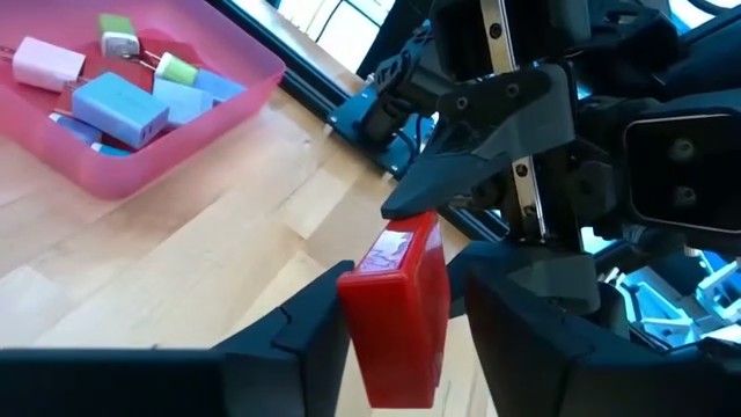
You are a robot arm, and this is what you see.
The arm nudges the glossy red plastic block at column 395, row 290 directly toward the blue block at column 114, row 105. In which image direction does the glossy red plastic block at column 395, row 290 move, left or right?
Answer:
left
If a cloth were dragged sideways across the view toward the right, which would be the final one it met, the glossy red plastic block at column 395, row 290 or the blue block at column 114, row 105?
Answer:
the glossy red plastic block
